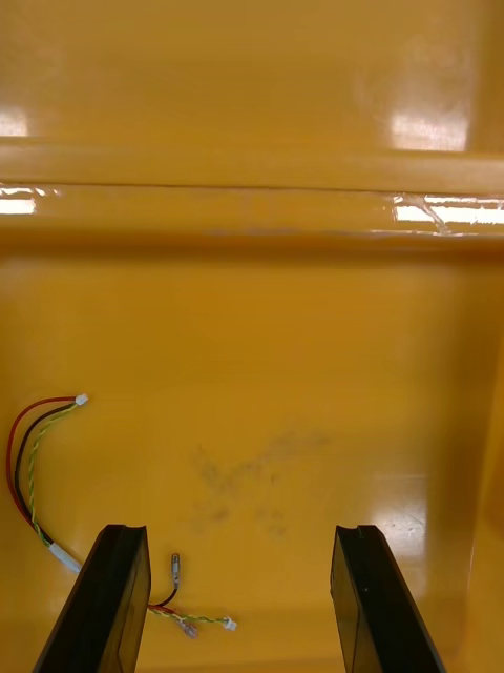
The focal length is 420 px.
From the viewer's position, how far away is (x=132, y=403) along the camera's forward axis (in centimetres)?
22.8

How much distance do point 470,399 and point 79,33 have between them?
0.28 metres

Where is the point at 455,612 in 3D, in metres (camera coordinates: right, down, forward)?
(0.141, 0.183, 0.272)

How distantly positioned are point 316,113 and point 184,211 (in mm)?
107

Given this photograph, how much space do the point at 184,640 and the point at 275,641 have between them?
59mm

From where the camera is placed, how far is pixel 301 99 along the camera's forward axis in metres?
0.21

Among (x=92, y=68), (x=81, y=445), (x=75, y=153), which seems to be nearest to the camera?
(x=75, y=153)

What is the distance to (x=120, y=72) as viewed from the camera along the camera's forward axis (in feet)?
0.65

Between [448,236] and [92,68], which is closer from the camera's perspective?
[448,236]

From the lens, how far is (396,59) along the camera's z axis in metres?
0.21

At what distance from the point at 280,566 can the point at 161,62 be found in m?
0.29

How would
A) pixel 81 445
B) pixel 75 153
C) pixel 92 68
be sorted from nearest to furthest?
pixel 75 153, pixel 92 68, pixel 81 445

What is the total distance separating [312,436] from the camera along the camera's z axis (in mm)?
240

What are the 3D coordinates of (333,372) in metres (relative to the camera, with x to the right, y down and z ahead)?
(0.051, 0.021, 0.234)

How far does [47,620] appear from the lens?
249 millimetres

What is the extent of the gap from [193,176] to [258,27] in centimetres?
10.9

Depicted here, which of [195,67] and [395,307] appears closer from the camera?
[195,67]

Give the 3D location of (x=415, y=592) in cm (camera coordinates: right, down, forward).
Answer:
(11.2, 16.7, 26.7)

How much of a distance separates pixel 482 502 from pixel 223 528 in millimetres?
161

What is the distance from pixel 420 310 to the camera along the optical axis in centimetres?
23.2

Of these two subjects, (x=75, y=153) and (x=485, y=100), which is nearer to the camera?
(x=75, y=153)

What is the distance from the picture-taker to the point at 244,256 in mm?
219

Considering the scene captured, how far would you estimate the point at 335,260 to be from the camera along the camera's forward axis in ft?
0.73
